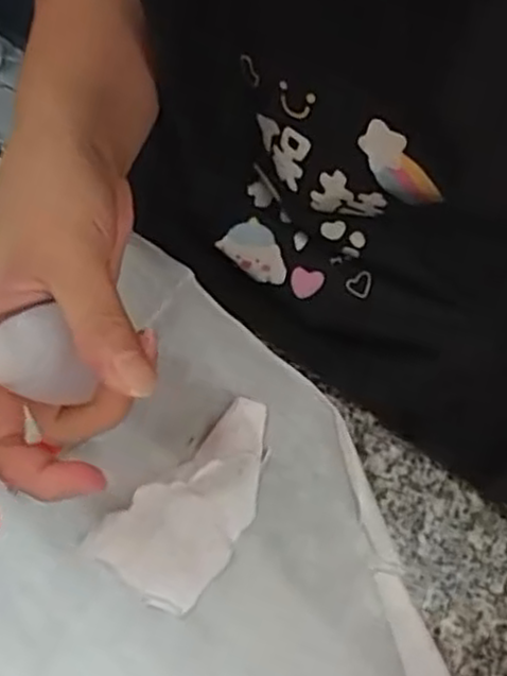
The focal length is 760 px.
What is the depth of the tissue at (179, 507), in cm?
30.1
